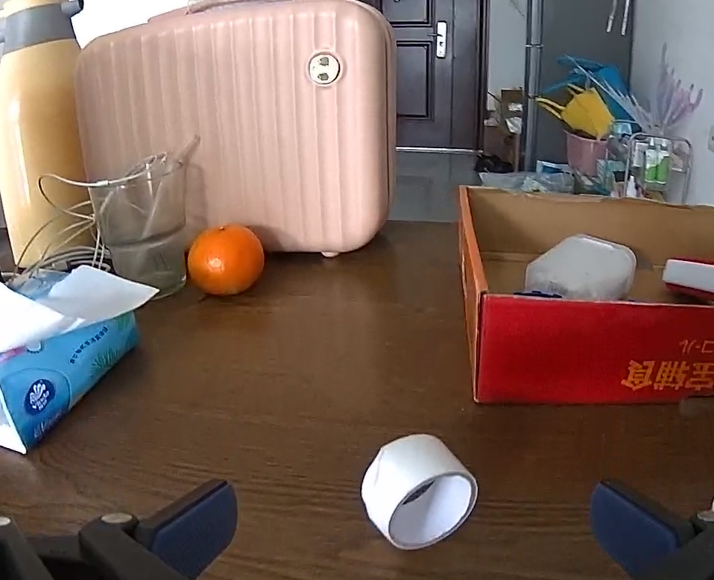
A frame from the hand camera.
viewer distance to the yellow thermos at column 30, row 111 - 49.6 cm
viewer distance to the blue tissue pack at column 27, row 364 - 28.7 cm
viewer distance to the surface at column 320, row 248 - 50.6 cm
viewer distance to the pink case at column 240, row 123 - 46.0 cm
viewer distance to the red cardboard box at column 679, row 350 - 27.4 cm
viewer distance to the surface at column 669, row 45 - 194.3 cm
